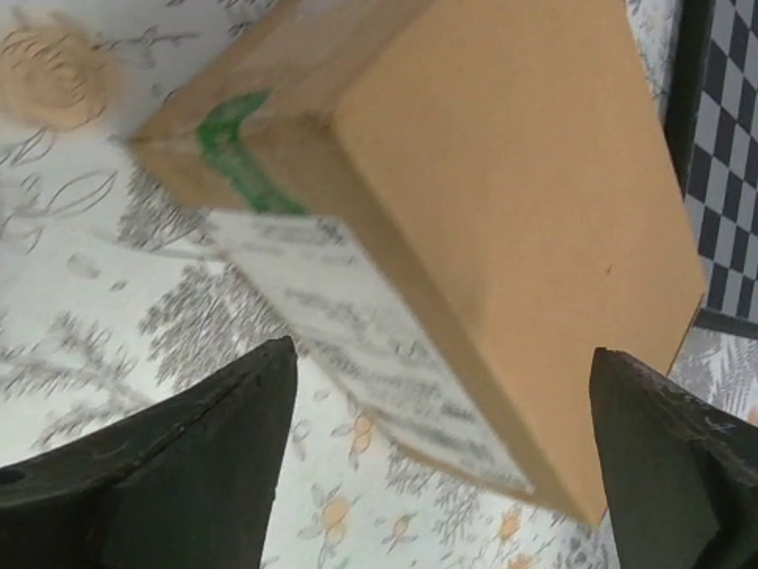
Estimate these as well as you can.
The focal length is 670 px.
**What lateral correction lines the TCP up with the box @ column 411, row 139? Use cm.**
It comes to 0.7 cm to the left.

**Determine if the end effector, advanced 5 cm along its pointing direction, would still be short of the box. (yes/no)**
No.

